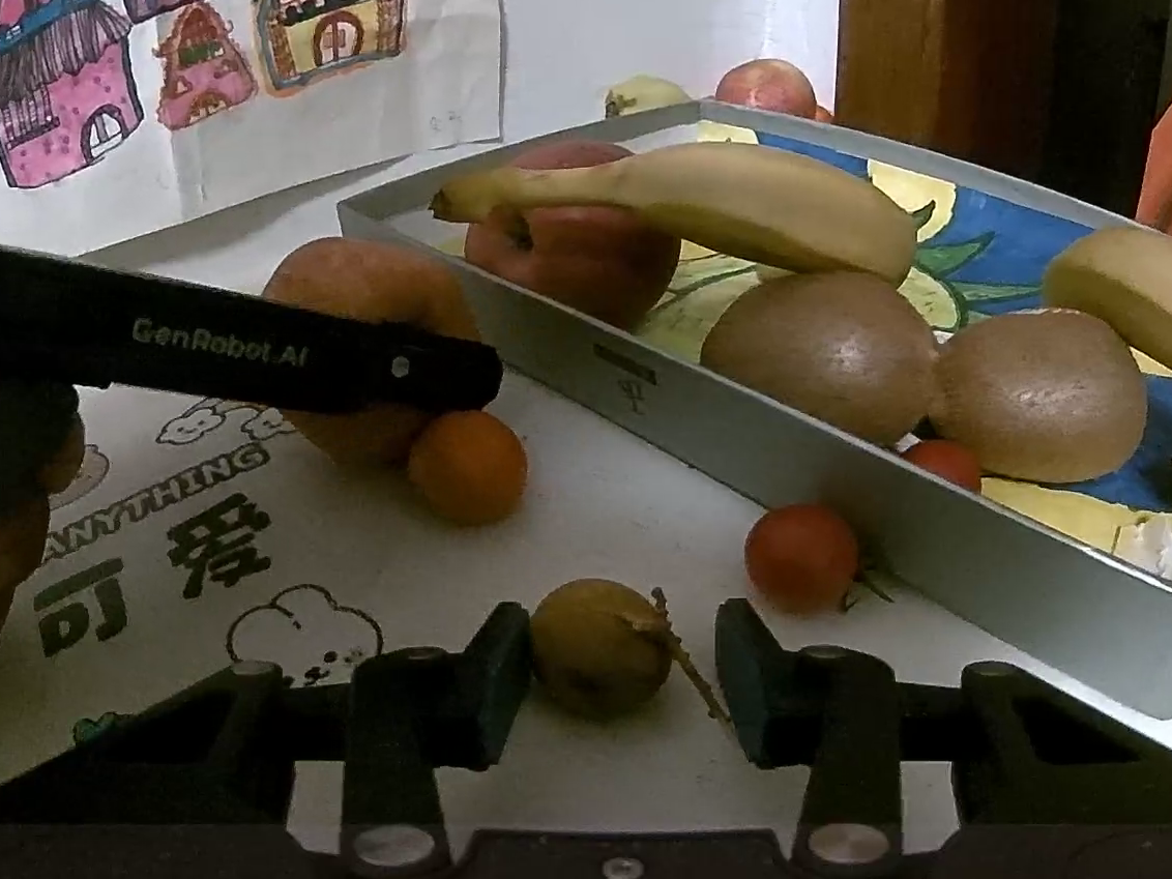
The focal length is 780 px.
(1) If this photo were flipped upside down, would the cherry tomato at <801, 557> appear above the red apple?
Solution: yes
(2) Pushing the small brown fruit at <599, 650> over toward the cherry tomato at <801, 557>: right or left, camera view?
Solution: right
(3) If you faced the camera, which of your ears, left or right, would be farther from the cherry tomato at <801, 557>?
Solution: right
